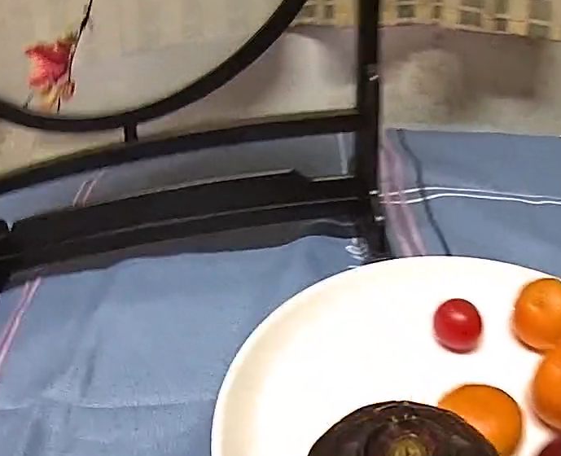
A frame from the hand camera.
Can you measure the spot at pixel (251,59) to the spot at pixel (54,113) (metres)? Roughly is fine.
0.14

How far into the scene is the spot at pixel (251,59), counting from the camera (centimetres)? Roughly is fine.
34

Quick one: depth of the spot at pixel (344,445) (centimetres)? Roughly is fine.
10

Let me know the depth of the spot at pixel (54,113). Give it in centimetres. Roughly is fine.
33

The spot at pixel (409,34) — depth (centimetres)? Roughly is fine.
97

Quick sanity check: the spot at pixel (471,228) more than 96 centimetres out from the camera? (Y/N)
N.

